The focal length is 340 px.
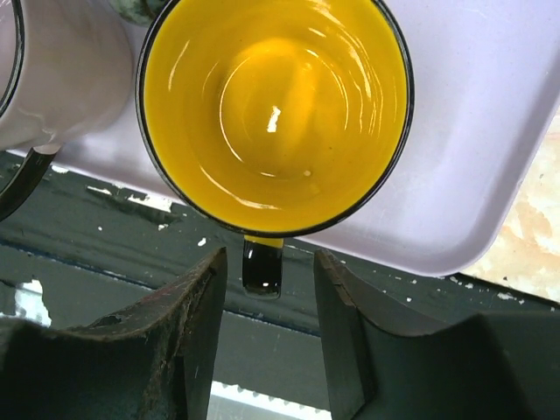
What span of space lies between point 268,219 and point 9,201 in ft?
0.456

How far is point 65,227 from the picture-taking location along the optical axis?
0.691 feet

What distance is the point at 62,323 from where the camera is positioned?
22.3cm

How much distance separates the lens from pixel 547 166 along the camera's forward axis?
0.633 ft

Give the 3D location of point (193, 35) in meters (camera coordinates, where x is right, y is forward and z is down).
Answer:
(-0.029, 0.114, -0.060)

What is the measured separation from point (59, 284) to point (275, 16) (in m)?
0.204

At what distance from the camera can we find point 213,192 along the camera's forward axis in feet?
0.414

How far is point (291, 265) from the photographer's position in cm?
21.1

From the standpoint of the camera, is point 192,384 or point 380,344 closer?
point 380,344

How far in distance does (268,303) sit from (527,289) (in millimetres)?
161

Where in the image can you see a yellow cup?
[276, 105]

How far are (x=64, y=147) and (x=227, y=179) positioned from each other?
0.406 ft

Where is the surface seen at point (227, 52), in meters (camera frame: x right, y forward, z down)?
(-0.021, 0.133, -0.062)

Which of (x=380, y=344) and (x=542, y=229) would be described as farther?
(x=542, y=229)

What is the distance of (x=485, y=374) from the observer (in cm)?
3.8

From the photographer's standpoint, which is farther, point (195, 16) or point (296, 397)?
point (296, 397)

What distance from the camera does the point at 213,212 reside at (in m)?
0.119

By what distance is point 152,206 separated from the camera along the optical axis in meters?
0.207
